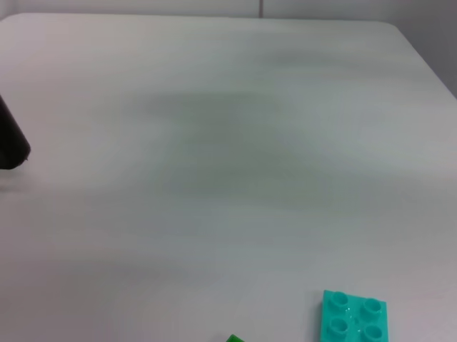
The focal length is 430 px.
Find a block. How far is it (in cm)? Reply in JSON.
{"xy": [353, 318], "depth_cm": 21.6}
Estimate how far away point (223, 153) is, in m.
0.354
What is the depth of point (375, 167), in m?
0.339
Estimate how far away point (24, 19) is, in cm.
65.9
